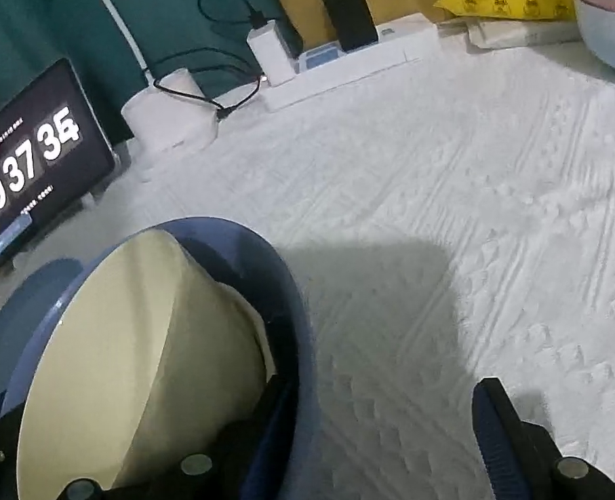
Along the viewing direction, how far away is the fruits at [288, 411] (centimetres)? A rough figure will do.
This photo doesn't show any fruits.
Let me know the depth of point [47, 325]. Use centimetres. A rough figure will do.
17 centimetres.
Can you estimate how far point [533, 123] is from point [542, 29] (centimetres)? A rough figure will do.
14 centimetres.
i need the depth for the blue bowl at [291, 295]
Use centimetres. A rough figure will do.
12 centimetres.
